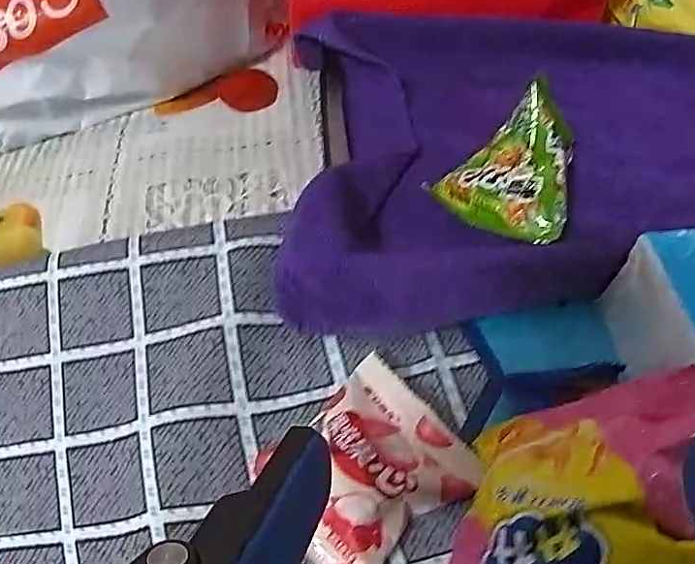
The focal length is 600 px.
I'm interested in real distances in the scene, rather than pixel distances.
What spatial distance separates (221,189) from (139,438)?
5.52 inches

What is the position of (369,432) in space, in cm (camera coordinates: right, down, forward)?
(0.7, 5.4, 21.0)

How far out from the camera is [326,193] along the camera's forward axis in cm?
25.1

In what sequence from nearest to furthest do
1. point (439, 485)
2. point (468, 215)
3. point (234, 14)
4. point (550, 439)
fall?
point (550, 439) < point (439, 485) < point (468, 215) < point (234, 14)

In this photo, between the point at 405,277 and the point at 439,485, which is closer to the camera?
the point at 439,485

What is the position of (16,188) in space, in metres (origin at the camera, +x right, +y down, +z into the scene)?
(-0.205, -0.054, 0.320)

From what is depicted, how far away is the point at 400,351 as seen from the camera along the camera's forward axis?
9.74 inches

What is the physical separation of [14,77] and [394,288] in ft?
0.859

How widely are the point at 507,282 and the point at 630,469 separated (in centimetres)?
10.7

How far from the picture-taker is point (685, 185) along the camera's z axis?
1.000 ft

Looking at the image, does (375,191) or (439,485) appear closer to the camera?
(439,485)

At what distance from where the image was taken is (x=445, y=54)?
365mm

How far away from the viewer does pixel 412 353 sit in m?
0.246

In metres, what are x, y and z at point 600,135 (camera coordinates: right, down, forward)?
(0.151, -0.091, 0.332)

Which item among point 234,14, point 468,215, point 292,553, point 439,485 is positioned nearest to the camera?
point 292,553

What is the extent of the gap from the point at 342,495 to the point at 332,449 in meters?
0.018

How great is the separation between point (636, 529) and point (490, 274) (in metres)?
0.122

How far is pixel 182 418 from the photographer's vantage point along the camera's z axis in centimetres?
22.7

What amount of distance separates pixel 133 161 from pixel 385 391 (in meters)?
0.204

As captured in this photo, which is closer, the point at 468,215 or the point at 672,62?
the point at 468,215

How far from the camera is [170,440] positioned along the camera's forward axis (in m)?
0.222

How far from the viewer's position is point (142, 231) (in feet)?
0.961

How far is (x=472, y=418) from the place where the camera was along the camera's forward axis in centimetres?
22.9
